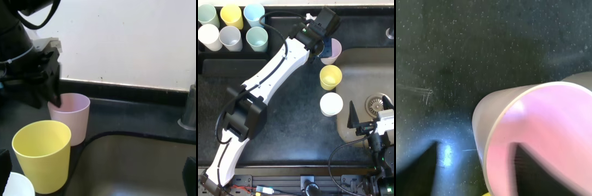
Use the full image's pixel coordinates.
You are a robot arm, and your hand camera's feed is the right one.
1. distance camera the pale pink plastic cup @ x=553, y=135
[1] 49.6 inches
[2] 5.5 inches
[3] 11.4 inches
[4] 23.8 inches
[2]
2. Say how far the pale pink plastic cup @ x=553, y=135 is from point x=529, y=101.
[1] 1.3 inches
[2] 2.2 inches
[1]
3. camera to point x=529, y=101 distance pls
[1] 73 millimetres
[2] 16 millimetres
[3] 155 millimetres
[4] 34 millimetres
[3]
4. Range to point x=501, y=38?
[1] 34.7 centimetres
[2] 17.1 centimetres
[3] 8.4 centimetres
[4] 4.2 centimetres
[2]
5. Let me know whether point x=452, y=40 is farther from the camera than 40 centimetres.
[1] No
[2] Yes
[1]
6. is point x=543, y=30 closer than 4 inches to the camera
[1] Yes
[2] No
[2]
